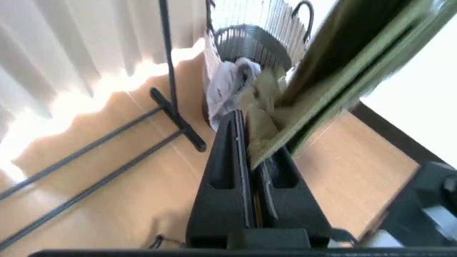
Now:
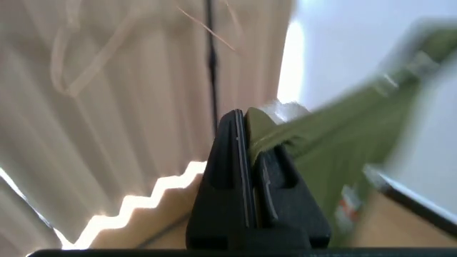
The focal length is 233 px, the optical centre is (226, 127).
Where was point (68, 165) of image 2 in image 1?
out of view
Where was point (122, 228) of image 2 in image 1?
[60, 134]
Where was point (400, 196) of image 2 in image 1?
[363, 106]
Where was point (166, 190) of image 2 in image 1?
[113, 93]
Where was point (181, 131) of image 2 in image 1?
[123, 15]
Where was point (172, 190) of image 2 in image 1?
[119, 93]
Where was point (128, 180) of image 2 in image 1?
[57, 75]
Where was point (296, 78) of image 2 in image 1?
out of view
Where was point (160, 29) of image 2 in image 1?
out of view
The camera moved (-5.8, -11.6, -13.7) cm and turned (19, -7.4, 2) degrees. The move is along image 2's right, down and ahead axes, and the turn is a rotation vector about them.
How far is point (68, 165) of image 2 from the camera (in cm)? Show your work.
Match in image 1: out of view, so can't triangulate
Depth by eye ≈ 87.8 cm
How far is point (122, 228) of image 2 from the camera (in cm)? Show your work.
Match in image 1: (60, 134)
Lens distortion: small
Without the rotation = (60, 134) rotated by (-19, 7.4, -2) degrees = (94, 217)
Shift in x = 94 - 122 = -28 px
Pixels from centre = 94 - 226 = -132 px
Depth = (focal length · move right - pixels from centre · move ahead) / shift = (233 · (-5.8) - (-132) · (-13.7)) / (-28) = (-1351.4 - 1808.4) / (-28) = -3159.8 / (-28) = 112.9 cm
